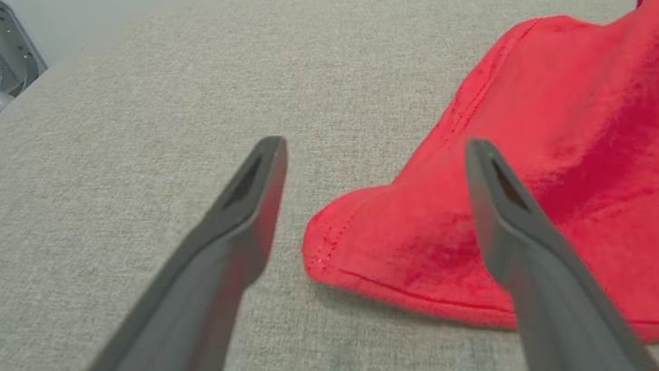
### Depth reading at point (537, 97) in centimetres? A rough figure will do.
~20 cm

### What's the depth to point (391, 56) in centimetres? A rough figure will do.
~28 cm

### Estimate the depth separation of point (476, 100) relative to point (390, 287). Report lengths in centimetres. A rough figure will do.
~6 cm

